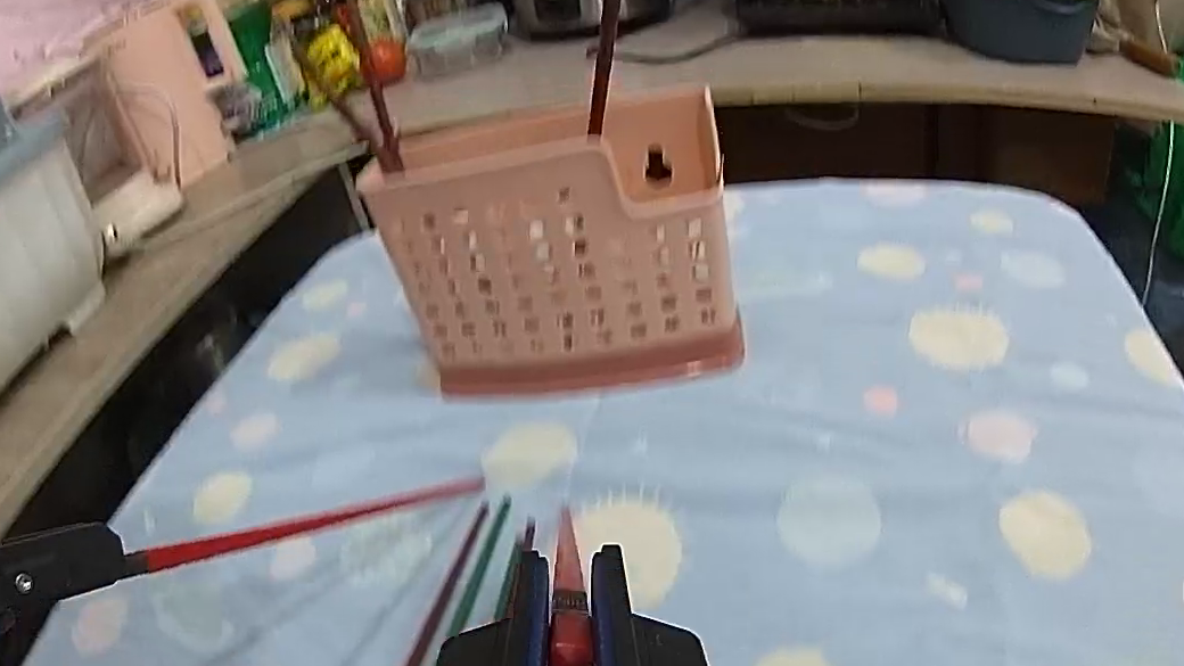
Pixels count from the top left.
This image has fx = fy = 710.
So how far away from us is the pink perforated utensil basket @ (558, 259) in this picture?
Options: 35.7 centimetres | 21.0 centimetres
35.7 centimetres
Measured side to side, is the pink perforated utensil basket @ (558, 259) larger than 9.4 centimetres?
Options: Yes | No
Yes
